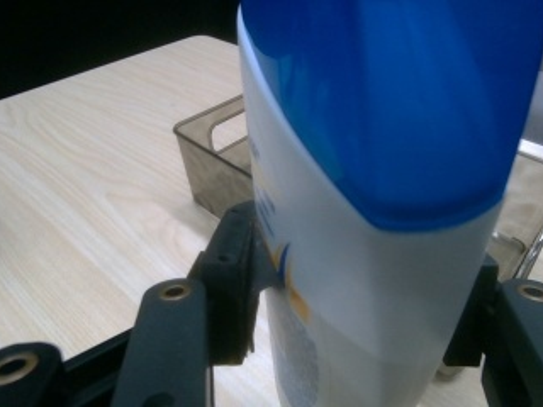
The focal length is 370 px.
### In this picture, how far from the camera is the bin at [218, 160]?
10.5 inches

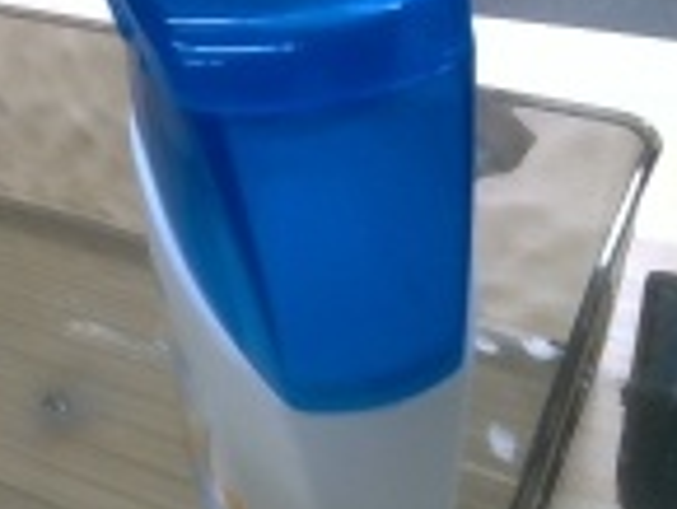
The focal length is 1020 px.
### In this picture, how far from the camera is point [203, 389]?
4.7 inches

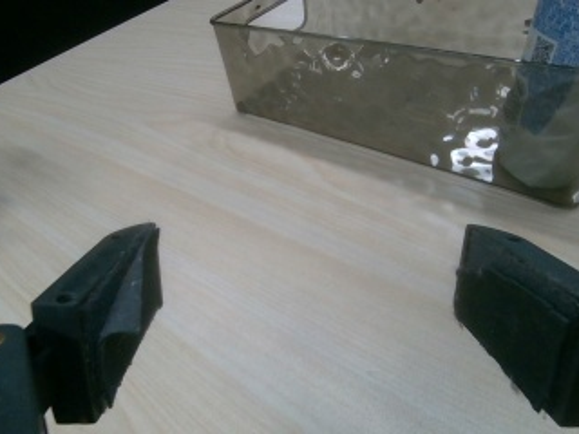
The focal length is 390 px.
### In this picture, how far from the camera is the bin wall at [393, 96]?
9.1 inches

